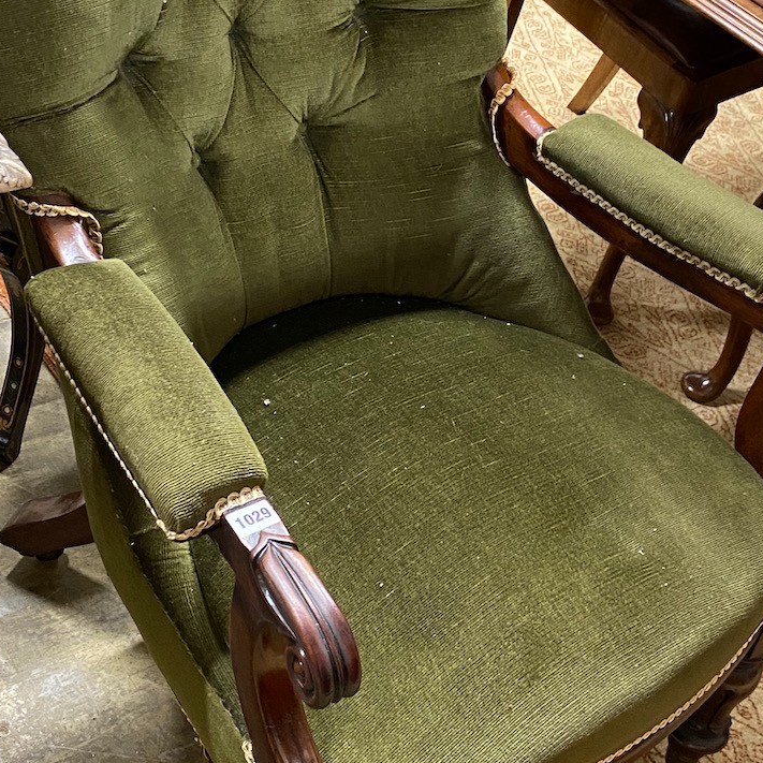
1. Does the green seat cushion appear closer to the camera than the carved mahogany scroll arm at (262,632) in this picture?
No.
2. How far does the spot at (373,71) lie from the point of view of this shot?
6.1 ft.
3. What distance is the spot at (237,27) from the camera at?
5.9 ft.
